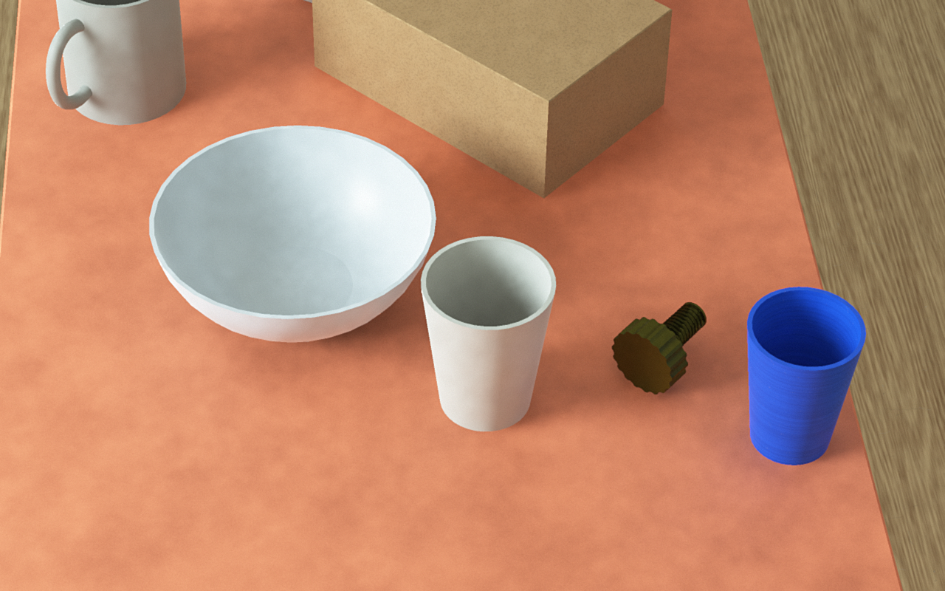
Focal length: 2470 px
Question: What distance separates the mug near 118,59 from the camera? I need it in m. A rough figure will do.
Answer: Approx. 1.7 m.

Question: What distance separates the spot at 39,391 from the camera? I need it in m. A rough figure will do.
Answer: Approx. 1.6 m.

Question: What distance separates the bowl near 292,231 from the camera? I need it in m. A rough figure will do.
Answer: Approx. 1.7 m.

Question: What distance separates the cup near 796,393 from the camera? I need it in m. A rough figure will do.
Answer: Approx. 1.5 m.

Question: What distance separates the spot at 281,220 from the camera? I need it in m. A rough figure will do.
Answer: Approx. 1.7 m.

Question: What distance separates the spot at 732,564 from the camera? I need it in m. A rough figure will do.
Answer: Approx. 1.5 m.

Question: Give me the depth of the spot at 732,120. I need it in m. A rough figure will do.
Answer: Approx. 1.8 m.

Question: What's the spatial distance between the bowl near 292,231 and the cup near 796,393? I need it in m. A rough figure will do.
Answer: Approx. 0.4 m.

